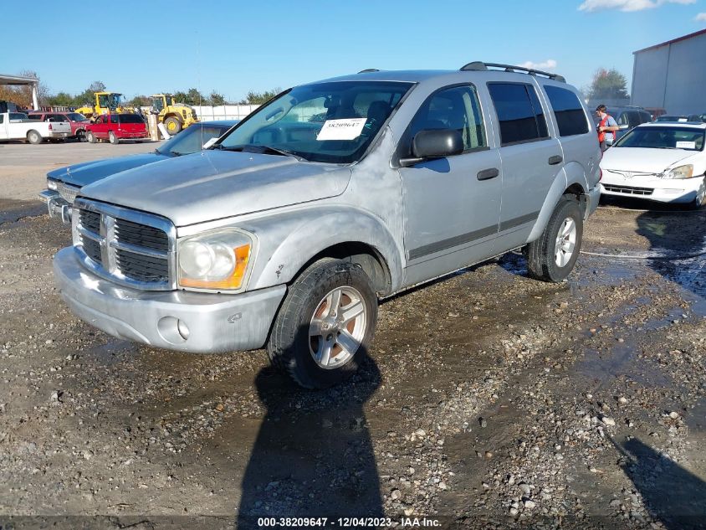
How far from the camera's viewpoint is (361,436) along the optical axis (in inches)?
124

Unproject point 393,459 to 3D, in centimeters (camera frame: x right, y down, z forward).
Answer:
(21, 99, 293)

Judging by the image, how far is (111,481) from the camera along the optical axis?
278cm

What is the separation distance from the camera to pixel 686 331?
15.0 feet

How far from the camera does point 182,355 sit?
4.18 meters

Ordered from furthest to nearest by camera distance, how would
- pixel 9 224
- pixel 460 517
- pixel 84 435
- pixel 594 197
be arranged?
pixel 9 224 > pixel 594 197 > pixel 84 435 > pixel 460 517

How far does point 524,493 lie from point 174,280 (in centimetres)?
203

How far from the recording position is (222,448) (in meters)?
3.05

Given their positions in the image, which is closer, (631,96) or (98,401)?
(98,401)

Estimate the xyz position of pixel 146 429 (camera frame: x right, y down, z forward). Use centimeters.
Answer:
(-115, 92, 321)

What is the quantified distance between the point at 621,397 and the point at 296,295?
6.89 feet

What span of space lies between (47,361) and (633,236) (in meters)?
7.38

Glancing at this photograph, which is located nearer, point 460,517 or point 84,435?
point 460,517

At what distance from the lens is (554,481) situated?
2.76 meters

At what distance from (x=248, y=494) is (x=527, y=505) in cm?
128

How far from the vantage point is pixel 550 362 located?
405 centimetres

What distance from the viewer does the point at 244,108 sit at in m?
40.1

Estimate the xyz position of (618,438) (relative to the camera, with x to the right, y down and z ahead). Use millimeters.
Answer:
(1442, 940, 3116)

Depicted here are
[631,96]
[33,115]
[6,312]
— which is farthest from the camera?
[631,96]

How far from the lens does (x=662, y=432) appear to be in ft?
10.4

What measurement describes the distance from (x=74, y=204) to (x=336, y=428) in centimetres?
225

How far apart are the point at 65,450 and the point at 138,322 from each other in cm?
76

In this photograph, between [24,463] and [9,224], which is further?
[9,224]
